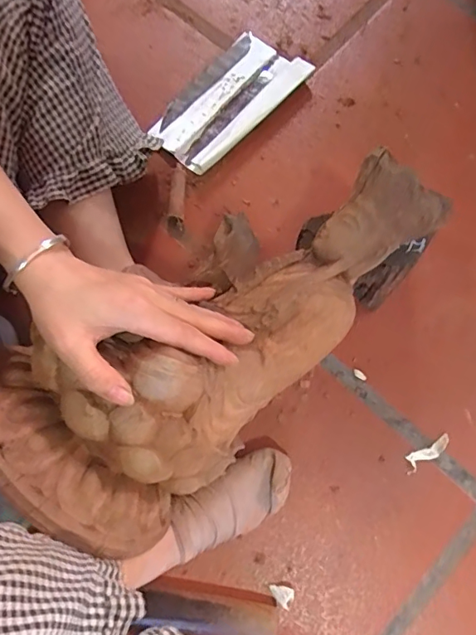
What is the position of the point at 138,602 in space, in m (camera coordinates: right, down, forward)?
(-0.072, 0.205, 0.354)

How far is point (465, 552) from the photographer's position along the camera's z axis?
1.729ft

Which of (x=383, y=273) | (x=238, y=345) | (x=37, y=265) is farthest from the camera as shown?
(x=383, y=273)

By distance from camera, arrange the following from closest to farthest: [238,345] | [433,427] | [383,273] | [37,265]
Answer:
1. [37,265]
2. [238,345]
3. [383,273]
4. [433,427]

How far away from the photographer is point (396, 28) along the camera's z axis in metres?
0.665

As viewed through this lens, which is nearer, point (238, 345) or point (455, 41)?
point (238, 345)

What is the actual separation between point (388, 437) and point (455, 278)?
0.670ft

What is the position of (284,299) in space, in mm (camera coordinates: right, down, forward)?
(38, -15, 411)

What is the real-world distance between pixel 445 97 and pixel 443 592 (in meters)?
0.595

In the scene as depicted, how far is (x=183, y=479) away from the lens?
1.246 ft

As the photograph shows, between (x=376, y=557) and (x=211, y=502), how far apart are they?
0.194 meters

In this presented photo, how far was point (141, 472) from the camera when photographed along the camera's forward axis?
354 mm

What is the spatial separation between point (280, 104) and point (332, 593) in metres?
0.594

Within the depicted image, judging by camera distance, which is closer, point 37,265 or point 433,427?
point 37,265

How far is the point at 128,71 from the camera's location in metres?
0.673

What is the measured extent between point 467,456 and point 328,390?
0.168 metres

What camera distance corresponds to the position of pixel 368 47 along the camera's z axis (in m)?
0.659

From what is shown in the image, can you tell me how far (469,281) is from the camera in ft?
1.919

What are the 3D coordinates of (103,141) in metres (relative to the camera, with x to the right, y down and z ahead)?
(-0.146, -0.191, 0.534)

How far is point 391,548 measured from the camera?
0.527 m

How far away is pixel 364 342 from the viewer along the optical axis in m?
0.573
